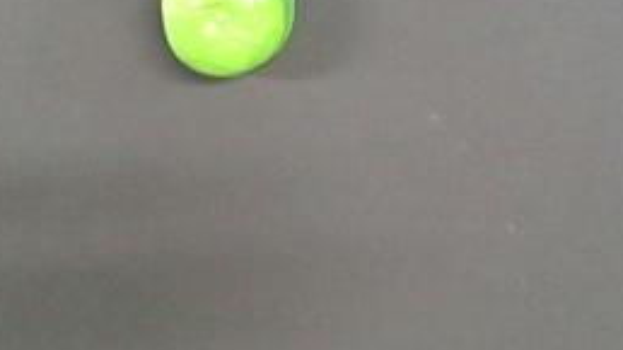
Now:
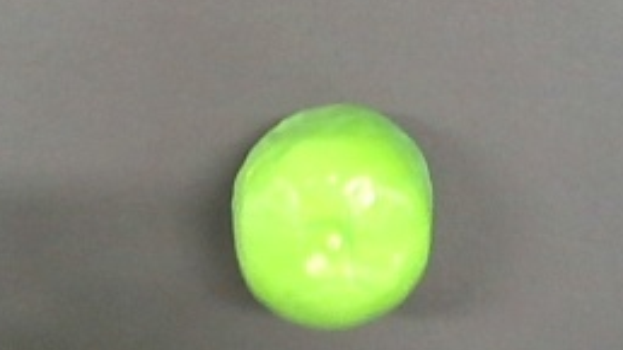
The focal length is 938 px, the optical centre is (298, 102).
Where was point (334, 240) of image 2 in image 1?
[221, 15]
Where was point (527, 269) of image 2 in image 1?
[368, 40]
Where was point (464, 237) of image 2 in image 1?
[324, 22]
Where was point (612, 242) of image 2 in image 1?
[423, 17]
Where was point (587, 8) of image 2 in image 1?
out of view
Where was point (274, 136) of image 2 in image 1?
out of view
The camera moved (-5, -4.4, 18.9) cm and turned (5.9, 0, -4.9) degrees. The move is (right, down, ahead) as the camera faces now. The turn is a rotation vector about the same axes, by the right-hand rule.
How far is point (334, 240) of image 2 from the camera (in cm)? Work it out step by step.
Same point in image 1: (221, 15)
Lens distortion: small
Corrected for the turn = (221, 15) rotated by (-5.9, 0, 4.9) degrees = (225, 105)
Disparity in y = 105 − 240 = -135 px
Pixels from centre = 105 − 102 = 3 px
Depth = (focal length × move down − pixels from centre × move ahead) ÷ disparity = (938 × (-4.4) − 3 × 18.9) ÷ (-135) = (-4127.2 − 56.7) ÷ (-135) = -4183.9 ÷ (-135) = 31.0 cm
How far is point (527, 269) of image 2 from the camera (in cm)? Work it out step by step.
Same point in image 1: (368, 40)
Lens distortion: small
Corrected for the turn = (368, 40) rotated by (-5.9, 0, 4.9) degrees = (369, 143)
Disparity in x = 369 − 527 = -158 px
Pixels from centre = 369 − 298 = 71 px
Depth = (focal length × move right − pixels from centre × move ahead) ÷ disparity = (938 × (-5) − 71 × 18.9) ÷ (-158) = (-4690 − 1341.9) ÷ (-158) = -6031.9 ÷ (-158) = 38.2 cm
